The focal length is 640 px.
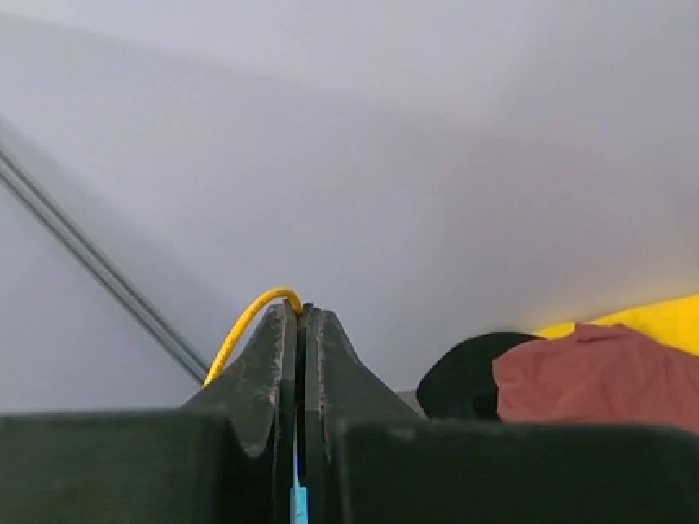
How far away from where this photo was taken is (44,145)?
33.85 inches

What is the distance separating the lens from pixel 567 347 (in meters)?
0.74

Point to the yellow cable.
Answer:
(241,329)

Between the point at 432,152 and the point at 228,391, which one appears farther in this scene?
the point at 432,152

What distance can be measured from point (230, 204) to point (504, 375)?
40.7 centimetres

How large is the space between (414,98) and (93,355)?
0.63 meters

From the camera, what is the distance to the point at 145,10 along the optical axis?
68.2 cm

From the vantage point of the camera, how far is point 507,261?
2.597 feet

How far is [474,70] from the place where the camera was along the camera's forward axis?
639 mm

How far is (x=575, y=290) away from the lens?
2.613 feet

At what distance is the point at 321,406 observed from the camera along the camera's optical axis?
0.284ft

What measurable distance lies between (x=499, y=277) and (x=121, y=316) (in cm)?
59.7

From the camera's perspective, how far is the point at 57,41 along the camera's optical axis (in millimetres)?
738

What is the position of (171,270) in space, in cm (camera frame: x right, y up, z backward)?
(-27.4, -1.4, -97.0)

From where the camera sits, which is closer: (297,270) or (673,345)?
(673,345)

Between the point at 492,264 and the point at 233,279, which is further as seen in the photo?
the point at 233,279

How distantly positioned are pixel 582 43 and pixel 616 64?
1.51 inches

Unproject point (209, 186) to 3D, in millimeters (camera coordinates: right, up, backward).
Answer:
(-186, 100, -834)
